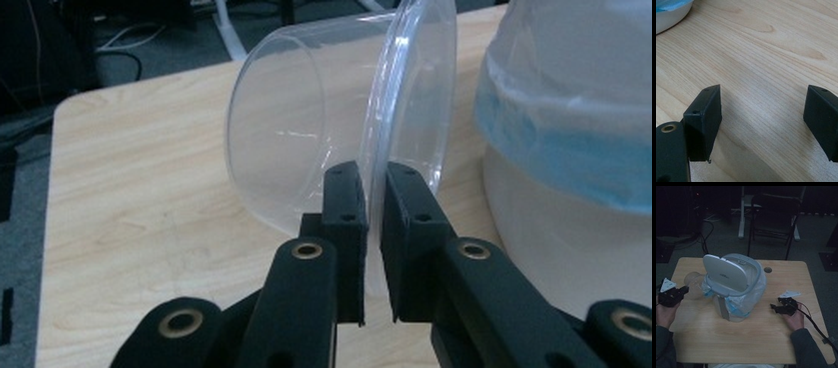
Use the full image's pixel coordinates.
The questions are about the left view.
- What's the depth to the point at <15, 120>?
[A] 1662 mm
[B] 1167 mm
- B
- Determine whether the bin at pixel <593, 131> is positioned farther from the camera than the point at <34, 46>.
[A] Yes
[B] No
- B
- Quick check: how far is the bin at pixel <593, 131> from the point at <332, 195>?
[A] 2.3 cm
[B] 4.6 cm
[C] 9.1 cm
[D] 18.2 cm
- C
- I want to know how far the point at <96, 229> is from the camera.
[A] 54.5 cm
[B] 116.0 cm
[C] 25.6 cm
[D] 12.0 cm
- C
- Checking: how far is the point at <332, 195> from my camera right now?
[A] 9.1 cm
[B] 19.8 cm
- A
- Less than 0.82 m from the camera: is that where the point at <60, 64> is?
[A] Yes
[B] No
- B
